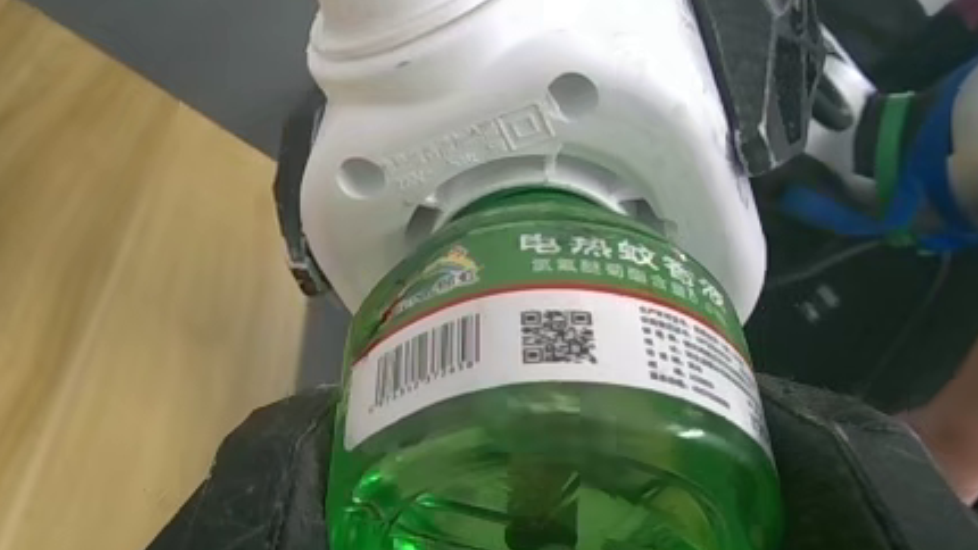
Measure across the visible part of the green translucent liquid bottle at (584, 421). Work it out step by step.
Actual size ≈ 3.6 cm
Edge pixels: (337, 421), (763, 421)
Apparent size = 763 - 337 = 426 px
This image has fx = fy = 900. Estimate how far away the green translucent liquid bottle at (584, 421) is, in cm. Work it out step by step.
Depth = focal length × actual size / apparent size = 900 × 3.6 / 426 = 7.6 cm
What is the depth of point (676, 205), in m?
0.106
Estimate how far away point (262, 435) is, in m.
0.079
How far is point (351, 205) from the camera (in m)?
0.107
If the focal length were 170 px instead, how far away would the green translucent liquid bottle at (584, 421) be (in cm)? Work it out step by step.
Depth = focal length × actual size / apparent size = 170 × 3.6 / 426 = 1.4 cm
